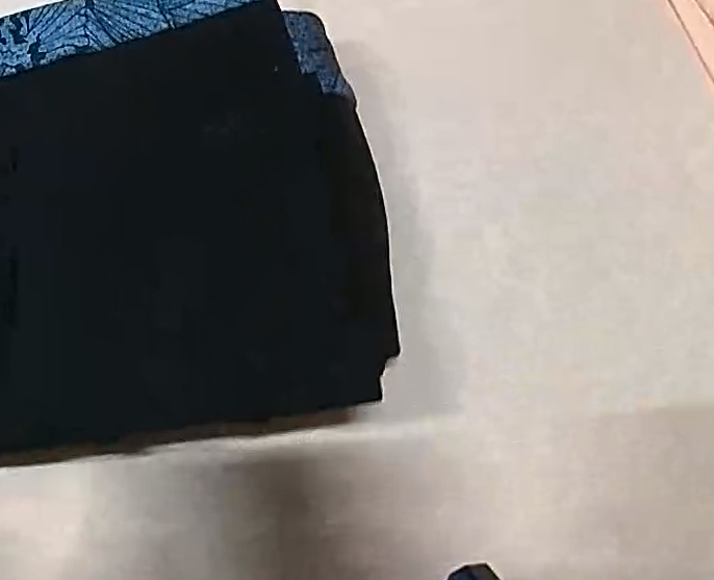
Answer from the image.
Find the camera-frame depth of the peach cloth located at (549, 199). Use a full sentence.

From the viewpoint of this photo, the peach cloth located at (549, 199) is 33.3 centimeters away.

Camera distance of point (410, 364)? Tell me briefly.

Along the camera's viewing axis, point (410, 364) is 30.0 centimeters out.

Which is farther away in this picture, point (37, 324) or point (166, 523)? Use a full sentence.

In terms of distance to the camera, between point (37, 324) and point (166, 523) the larger belongs to point (166, 523).

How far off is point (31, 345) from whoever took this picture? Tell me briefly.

The range from the camera to point (31, 345) is 20.7 centimeters.

